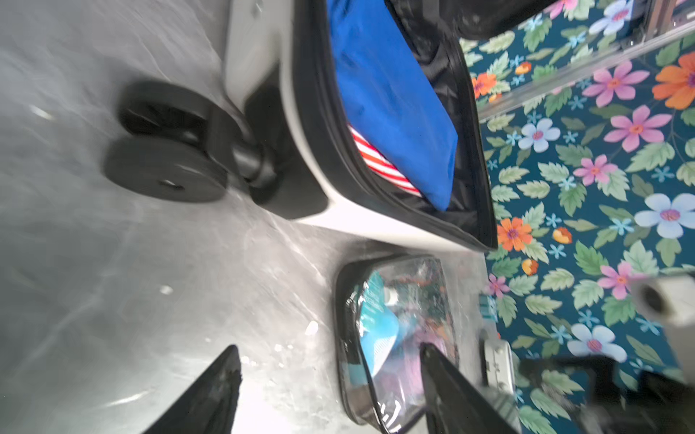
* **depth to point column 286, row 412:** 0.185m
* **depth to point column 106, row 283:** 0.128m
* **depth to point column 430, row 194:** 0.312m
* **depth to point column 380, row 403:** 0.212m
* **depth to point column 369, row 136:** 0.216m
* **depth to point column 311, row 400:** 0.203m
